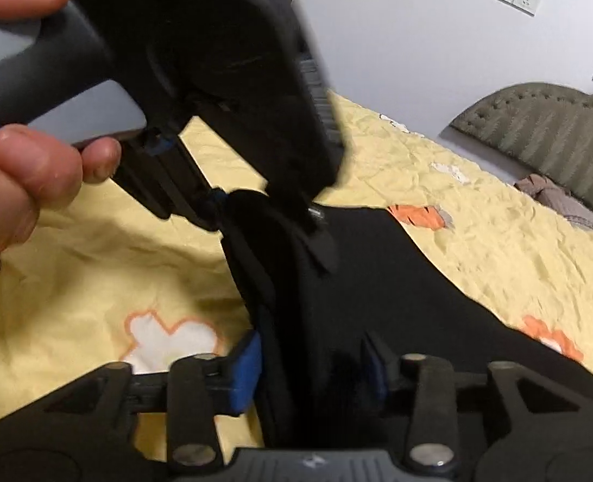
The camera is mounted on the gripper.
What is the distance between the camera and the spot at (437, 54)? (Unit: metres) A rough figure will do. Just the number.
1.22
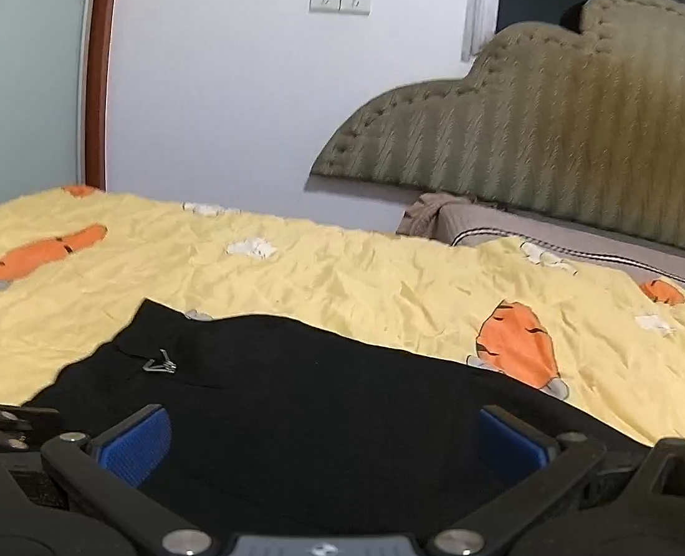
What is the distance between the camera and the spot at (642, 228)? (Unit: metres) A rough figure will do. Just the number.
1.23
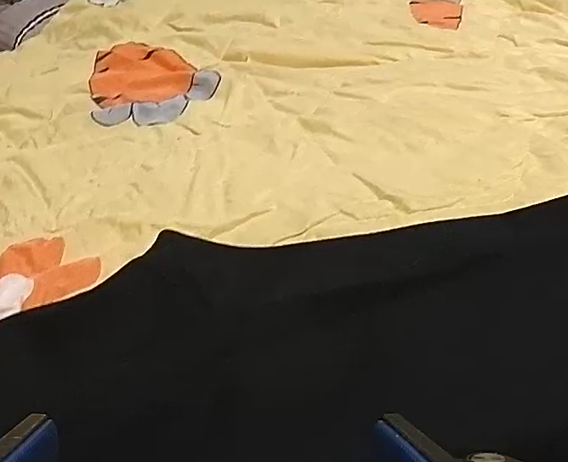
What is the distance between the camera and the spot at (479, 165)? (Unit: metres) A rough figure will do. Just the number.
0.34
